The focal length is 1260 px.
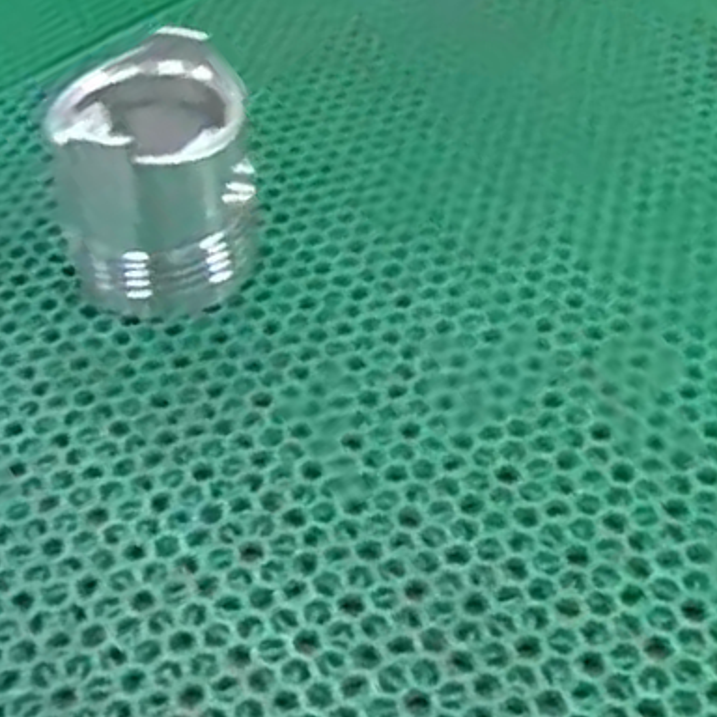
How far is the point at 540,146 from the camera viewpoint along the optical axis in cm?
63.3

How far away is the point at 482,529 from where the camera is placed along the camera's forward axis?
470 millimetres

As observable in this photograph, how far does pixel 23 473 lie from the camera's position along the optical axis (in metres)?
0.48

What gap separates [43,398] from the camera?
512 mm

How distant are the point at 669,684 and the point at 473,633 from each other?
6.5cm

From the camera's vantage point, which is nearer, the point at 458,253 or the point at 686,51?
the point at 458,253

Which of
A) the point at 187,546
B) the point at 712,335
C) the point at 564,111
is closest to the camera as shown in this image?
the point at 187,546

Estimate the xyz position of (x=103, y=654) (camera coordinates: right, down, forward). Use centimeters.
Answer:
(-8.7, 10.0, 43.2)

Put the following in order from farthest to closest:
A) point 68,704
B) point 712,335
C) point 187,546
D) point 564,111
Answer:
1. point 564,111
2. point 712,335
3. point 187,546
4. point 68,704

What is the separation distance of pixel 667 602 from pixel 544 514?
0.173 feet

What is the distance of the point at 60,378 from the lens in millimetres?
520

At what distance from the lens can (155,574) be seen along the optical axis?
454mm

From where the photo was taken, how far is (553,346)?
0.54 metres

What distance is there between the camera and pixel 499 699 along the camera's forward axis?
1.390 feet

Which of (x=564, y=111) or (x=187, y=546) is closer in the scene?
(x=187, y=546)

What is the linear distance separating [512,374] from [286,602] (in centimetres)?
14.1

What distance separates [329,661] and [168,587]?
6.4 cm

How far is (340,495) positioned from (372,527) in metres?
0.02

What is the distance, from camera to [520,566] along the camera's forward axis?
45.9 cm

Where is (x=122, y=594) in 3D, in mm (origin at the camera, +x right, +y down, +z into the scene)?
(-84, 83, 448)

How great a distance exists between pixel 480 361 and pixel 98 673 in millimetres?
201

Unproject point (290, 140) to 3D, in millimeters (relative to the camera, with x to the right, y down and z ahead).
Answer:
(-35, -111, 632)
